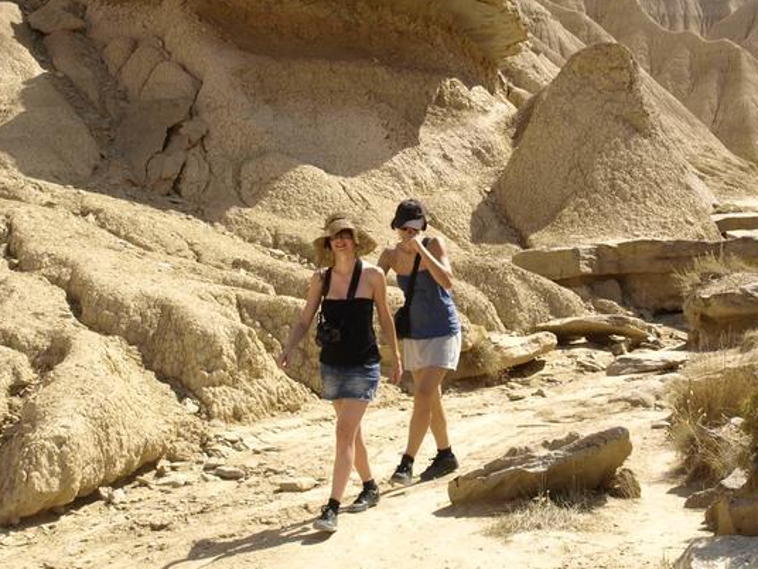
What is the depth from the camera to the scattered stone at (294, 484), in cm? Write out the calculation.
Edges: (276, 486), (319, 484)
Actual span parallel to the image plane: about 23.5 cm
Span in the image = sqrt((319 - 276)^2 + (486 - 484)^2) = 43 px
Focal length: about 1020 px
Depth = focal length * actual span / span in the image = 1020 * 23.5 / 43 = 557.4 cm
